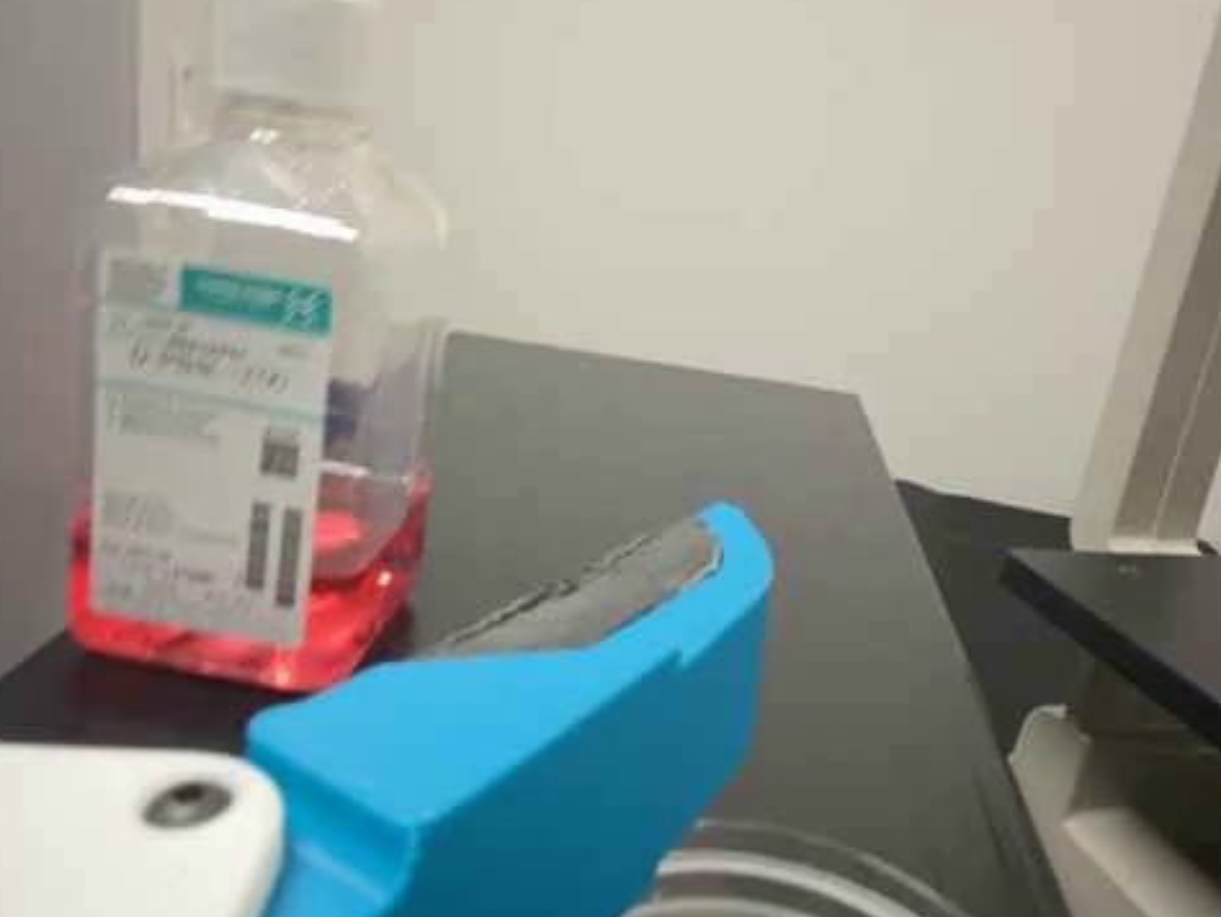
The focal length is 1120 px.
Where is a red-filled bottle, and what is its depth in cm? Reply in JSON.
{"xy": [266, 323], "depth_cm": 26.6}
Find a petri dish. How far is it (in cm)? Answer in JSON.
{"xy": [758, 915], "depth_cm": 21.4}
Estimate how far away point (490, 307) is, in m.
1.157
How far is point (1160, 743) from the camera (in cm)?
40.8
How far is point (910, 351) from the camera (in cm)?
114.1
